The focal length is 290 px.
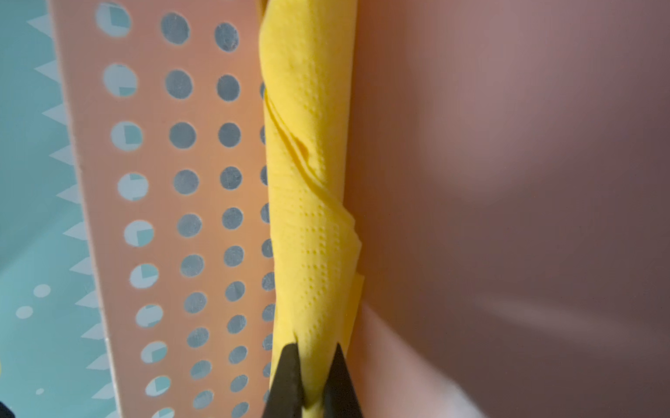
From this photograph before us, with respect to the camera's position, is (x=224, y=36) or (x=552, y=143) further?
(x=224, y=36)

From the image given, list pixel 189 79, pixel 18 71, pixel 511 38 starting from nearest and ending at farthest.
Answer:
pixel 511 38 < pixel 189 79 < pixel 18 71

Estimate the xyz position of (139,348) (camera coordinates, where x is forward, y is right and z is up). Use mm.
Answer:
(104, -72, -48)

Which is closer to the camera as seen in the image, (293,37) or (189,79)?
(293,37)

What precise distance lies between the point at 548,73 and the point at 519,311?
0.050m

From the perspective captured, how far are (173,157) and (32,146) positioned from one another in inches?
20.71

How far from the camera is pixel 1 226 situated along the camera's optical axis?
410mm

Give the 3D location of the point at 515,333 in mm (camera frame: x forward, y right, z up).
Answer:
(76, 44, -28)

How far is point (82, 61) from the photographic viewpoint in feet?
0.247

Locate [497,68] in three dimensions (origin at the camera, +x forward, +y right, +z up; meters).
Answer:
(0.065, 0.035, 0.028)

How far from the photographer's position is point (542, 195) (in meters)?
0.066

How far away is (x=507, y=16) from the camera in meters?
0.061

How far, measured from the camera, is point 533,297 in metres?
0.072

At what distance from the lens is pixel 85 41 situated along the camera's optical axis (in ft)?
0.245

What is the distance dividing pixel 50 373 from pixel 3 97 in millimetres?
430

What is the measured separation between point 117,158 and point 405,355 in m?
0.111

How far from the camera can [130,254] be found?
0.309ft

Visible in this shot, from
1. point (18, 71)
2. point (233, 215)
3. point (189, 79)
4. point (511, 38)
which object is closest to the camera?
point (511, 38)

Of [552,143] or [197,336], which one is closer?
[552,143]

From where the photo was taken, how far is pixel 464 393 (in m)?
0.089

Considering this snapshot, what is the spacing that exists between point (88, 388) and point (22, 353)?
5.05 inches

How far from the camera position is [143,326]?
103 mm

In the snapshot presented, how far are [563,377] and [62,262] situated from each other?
0.647 m
